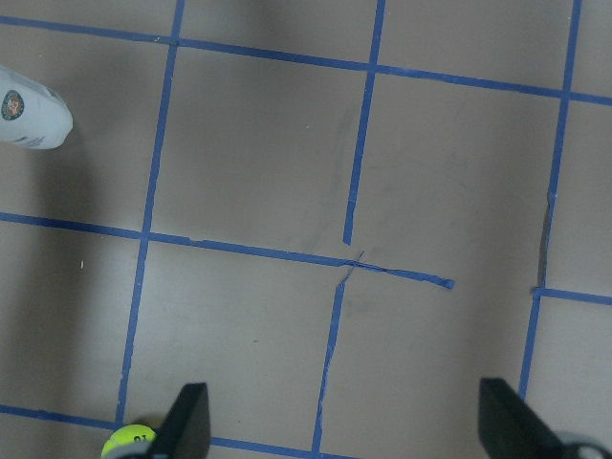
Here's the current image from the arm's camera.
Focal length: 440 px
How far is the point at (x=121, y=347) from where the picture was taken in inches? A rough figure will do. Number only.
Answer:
21
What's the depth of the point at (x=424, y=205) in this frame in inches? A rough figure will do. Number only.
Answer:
21
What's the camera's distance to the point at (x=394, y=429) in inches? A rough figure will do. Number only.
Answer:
21
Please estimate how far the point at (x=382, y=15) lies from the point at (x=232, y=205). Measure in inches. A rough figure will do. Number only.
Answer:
11
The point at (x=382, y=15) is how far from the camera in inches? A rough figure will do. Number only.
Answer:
21
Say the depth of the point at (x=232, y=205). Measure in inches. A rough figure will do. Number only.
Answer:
21
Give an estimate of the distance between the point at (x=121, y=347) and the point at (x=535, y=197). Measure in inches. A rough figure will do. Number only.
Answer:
21
